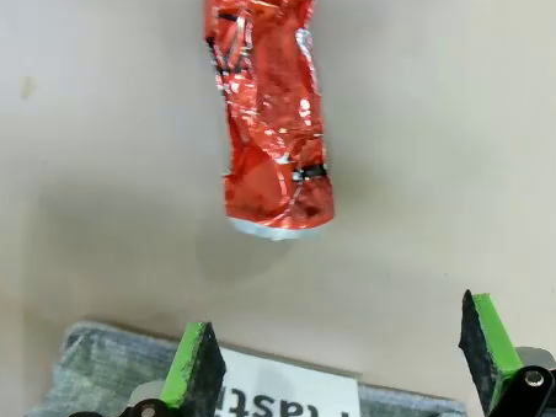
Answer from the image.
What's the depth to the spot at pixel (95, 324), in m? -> 0.245 metres.
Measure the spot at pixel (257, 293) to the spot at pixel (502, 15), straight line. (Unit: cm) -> 21.5 centimetres.
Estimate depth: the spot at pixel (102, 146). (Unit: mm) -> 224 millimetres.
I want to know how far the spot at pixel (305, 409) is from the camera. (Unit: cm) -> 23.3 centimetres.
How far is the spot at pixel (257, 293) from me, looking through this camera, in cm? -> 25.1 centimetres.
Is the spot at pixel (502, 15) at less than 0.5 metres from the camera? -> Yes.
